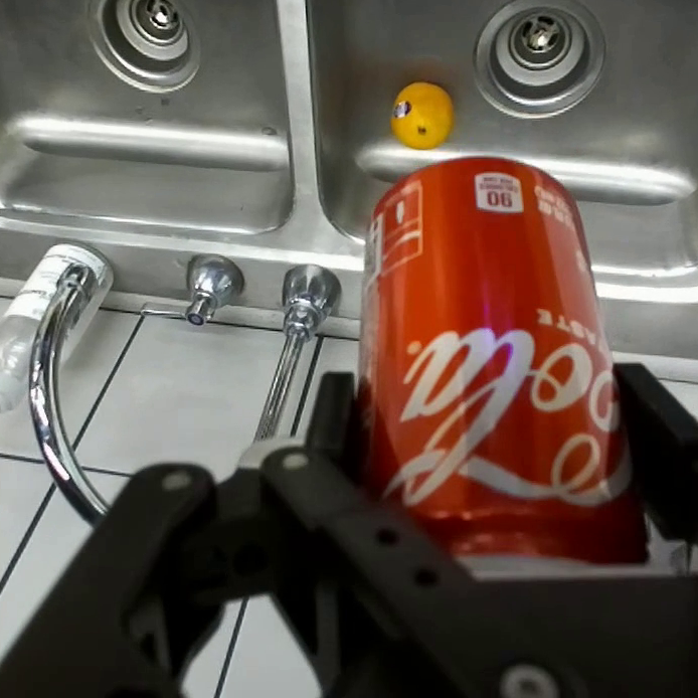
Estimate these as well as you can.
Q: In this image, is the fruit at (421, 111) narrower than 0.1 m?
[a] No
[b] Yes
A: [b] Yes
